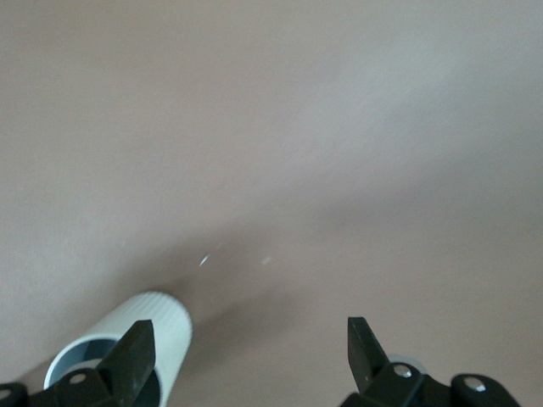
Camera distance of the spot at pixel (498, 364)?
Looks like 32.7 cm.
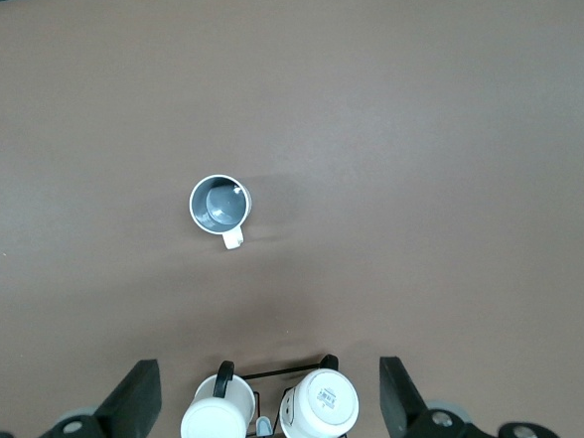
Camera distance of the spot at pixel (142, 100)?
Looks like 61.9 cm.
